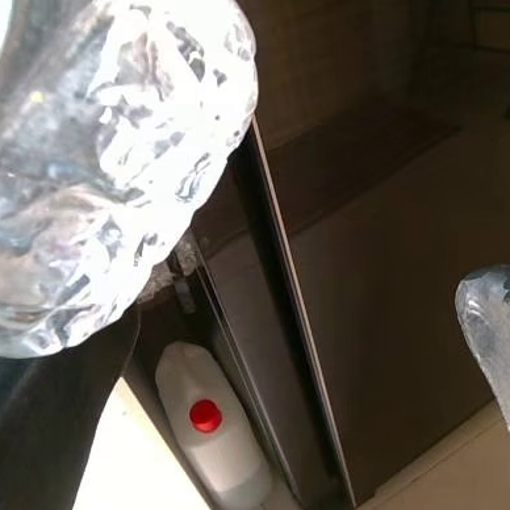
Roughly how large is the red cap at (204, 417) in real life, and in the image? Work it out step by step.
True size ~ 3.9 cm
Opposite edges: (194, 428), (216, 405)
Size in the image = sqrt((216 - 194)**2 + (428 - 405)**2) = 32 px
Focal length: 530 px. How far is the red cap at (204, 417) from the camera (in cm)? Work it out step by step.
Distance from the camera = focal length * true size / size in the image = 530 * 3.9 / 32 = 64.6 cm
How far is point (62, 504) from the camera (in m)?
0.073
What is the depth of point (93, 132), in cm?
7.2
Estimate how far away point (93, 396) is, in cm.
8.4
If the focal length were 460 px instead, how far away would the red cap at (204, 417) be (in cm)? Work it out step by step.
Distance from the camera = focal length * true size / size in the image = 460 * 3.9 / 32 = 56.1 cm
